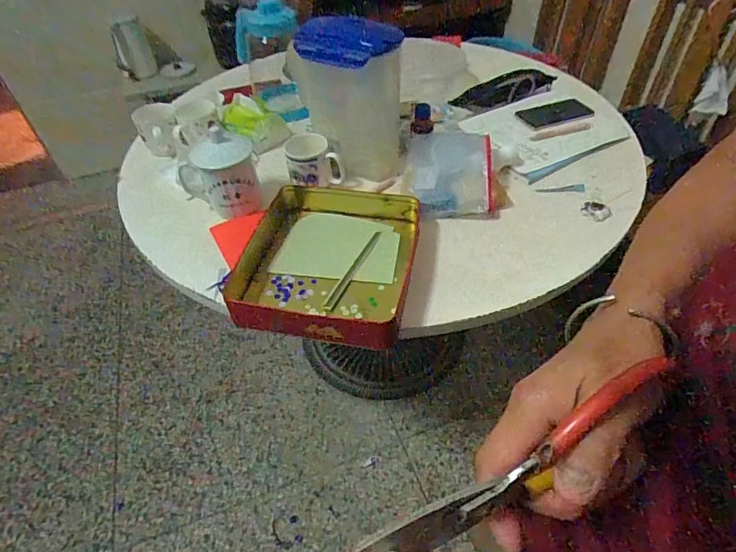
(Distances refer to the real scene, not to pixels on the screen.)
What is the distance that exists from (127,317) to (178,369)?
0.325 metres

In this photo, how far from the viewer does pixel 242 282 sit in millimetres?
668

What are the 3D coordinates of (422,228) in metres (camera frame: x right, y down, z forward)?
(0.089, -0.078, 0.731)

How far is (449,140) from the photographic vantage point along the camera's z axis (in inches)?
34.74

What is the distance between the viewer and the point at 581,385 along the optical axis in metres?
0.229

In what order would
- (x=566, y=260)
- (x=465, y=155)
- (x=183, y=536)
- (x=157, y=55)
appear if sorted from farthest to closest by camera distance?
(x=157, y=55) > (x=183, y=536) > (x=465, y=155) > (x=566, y=260)

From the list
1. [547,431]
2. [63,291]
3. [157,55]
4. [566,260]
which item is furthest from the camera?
[157,55]

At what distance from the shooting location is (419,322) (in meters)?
0.619

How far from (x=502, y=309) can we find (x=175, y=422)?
1.063m

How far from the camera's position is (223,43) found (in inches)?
71.47

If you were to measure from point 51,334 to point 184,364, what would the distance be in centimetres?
46.4

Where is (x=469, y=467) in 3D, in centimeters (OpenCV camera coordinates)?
(26.6, 50.1, 117.1)

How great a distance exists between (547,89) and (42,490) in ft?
5.249

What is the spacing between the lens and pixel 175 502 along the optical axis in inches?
44.76

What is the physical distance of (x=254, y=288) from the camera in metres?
0.659

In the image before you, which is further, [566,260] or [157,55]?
[157,55]

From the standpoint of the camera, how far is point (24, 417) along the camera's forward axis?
1.261 metres

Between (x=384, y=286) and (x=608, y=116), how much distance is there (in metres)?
0.647

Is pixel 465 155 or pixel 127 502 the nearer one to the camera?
pixel 465 155

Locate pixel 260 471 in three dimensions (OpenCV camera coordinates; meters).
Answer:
(-0.286, 0.518, 1.186)

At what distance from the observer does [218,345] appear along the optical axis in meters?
1.472

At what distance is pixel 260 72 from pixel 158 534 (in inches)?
48.24

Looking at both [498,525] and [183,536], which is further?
[183,536]
